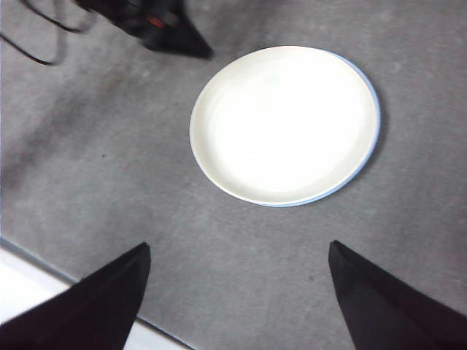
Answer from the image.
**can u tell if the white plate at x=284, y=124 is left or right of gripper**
right

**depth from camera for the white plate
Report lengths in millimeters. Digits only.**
393

